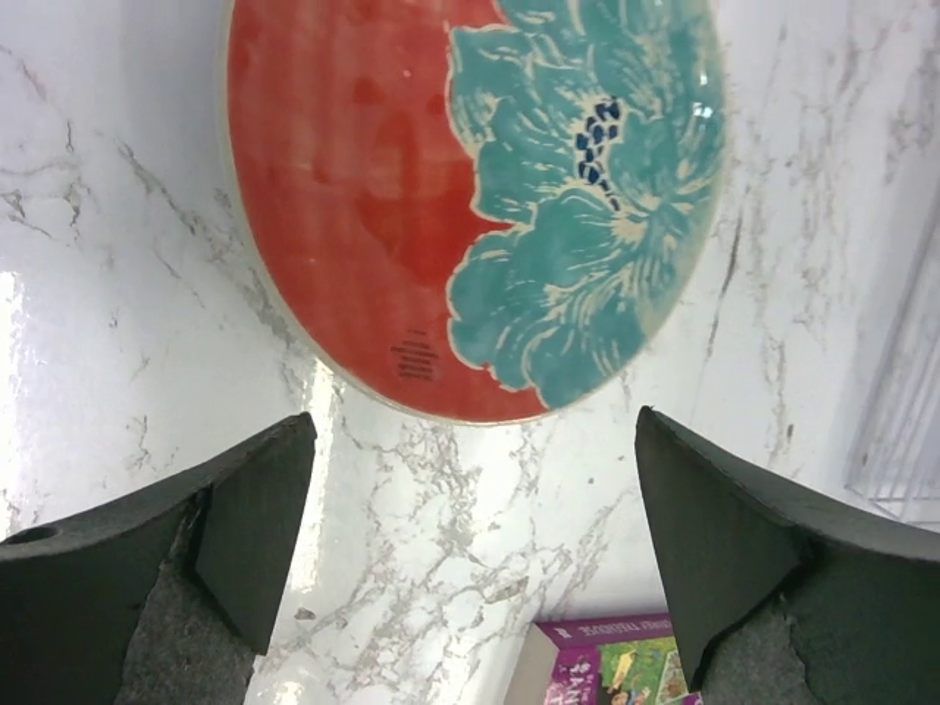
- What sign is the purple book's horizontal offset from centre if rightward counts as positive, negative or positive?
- Positive
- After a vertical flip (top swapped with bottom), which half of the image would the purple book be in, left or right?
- Right
